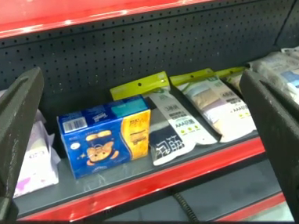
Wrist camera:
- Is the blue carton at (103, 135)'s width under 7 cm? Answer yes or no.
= No
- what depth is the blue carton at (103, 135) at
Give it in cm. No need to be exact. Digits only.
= 46
